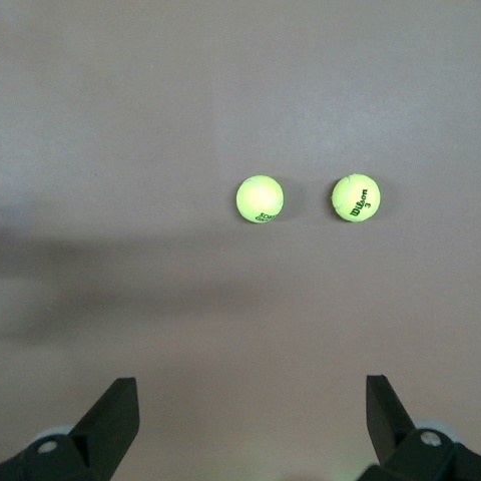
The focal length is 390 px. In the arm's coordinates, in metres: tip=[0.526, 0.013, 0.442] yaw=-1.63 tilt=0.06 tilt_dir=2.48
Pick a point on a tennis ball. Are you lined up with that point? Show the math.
Tennis ball: at (259, 199)
Going straight down, the gripper lands at: (278, 233)
Gap right in the picture ≈ -0.023 m
Gap up in the picture ≈ 0.056 m
Picture right, in the arm's axes = (cos(yaw), sin(yaw)) = (cos(-1.63), sin(-1.63)) = (-0.059, -0.998)
Picture up, in the arm's axes = (-sin(yaw), cos(yaw)) = (0.998, -0.059)
Move = gap right × picture right + gap up × picture up = -0.023 × (-0.059, -0.998) + 0.056 × (0.998, -0.059) = (0.057, 0.020) m
Target = tip + move = (0.526, 0.013) + (0.057, 0.020) = (0.583, 0.033) m
Length of the move = √(0.057² + 0.020²) = 0.060 m
Lined up (within 0.02 m)? 0.060 ≥ 0.02, so no
